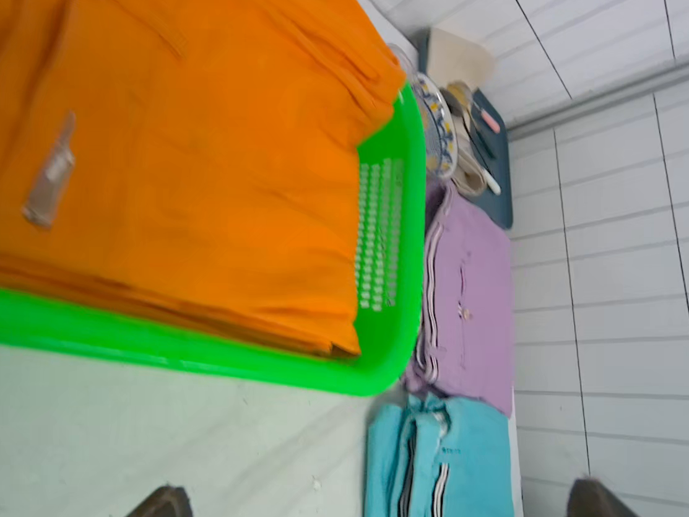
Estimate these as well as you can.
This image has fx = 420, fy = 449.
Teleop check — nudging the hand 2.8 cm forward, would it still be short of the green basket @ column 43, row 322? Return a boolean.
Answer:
True
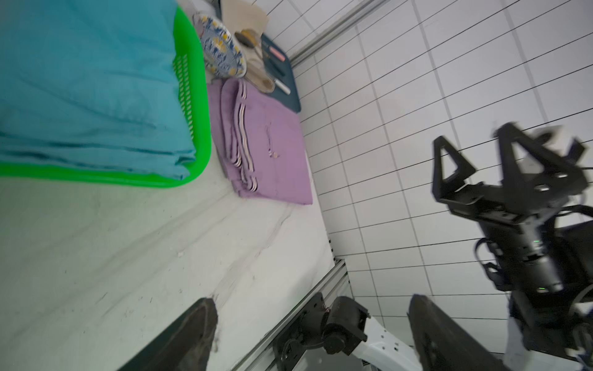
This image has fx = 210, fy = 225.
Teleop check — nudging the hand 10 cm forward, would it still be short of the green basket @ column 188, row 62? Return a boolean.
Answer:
True
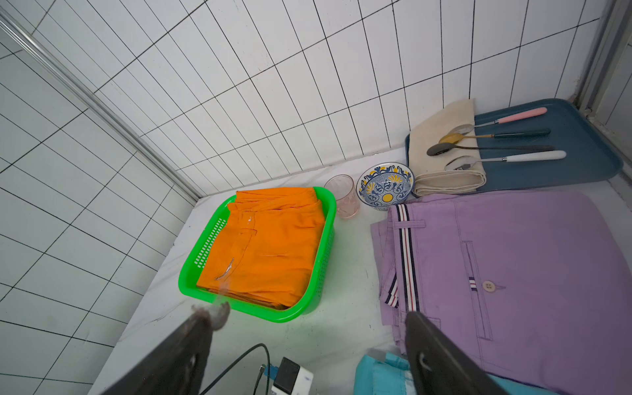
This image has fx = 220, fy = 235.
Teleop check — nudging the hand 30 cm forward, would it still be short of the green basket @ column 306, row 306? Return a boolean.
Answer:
False
